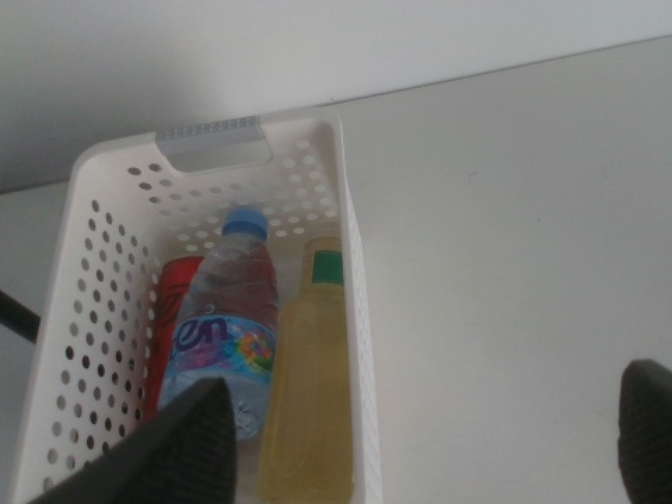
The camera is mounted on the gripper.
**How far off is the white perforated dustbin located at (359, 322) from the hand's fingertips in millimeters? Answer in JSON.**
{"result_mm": 244}

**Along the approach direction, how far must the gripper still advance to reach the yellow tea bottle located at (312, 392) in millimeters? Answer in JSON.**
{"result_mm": 229}

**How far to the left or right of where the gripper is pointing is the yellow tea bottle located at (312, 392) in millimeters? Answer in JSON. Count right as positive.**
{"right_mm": -65}

